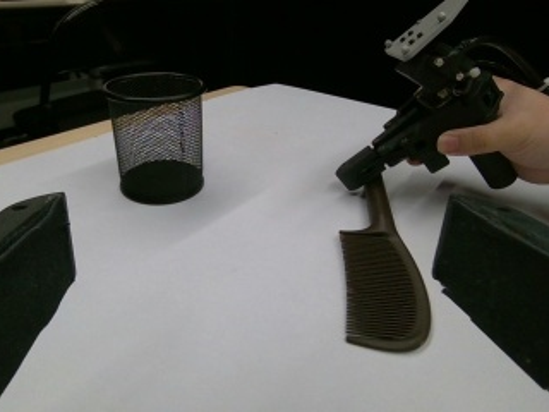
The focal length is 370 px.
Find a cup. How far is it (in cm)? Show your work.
Location: (160, 165)
Edges: (153, 72), (153, 203)
Apparent span = 203 - 72 = 131 px
Real span: about 12.4 cm
Depth = focal length * real span / apparent span = 370 * 12.4 / 131 = 35.0 cm
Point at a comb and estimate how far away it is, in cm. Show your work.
Location: (388, 299)
Edges: (345, 266), (414, 262)
Apparent span = sqrt((414 - 345)^2 + (266 - 262)^2) = 69 px
Real span: about 4.8 cm
Depth = focal length * real span / apparent span = 370 * 4.8 / 69 = 25.7 cm
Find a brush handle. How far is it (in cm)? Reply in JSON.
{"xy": [374, 189], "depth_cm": 34.2}
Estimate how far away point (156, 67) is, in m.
1.333
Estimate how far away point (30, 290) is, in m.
0.075
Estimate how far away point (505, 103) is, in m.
0.298
